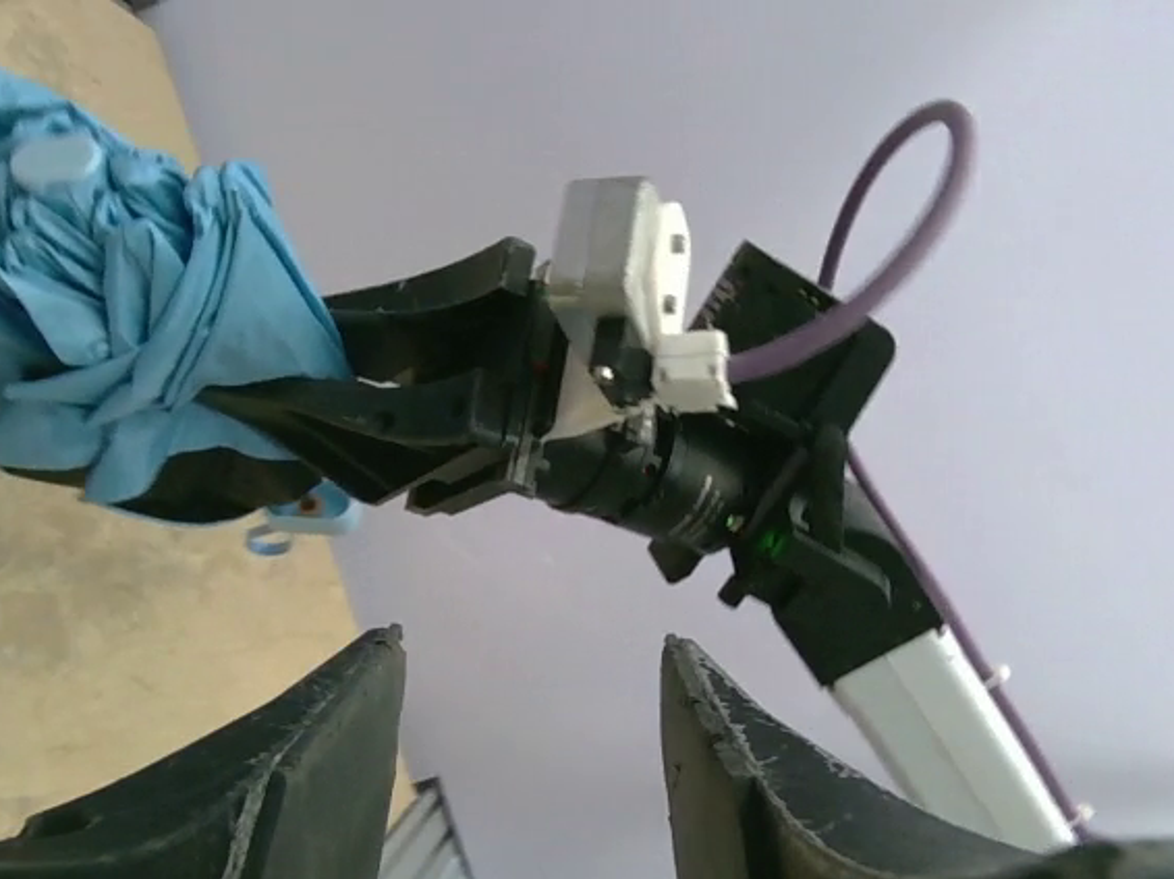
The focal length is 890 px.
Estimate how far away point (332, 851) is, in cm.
10.0
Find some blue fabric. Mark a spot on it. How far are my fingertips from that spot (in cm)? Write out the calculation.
Where the fingertips would meet: at (531, 652), depth ≈ 14.8 cm
Blue fabric: at (123, 278), depth ≈ 23.9 cm
Ahead = object depth - fingertip depth = 23.9 - 14.8 = 9.1 cm
Right of the fingertips ≈ -11.6 cm
Down from the fingertips ≈ -8.6 cm
Straight-line distance = √(ahead² + right² + down²) = √(9.1² + (-11.6)² + (-8.6)²) = 17.1 cm
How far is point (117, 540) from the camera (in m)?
0.52
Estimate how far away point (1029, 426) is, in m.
0.72
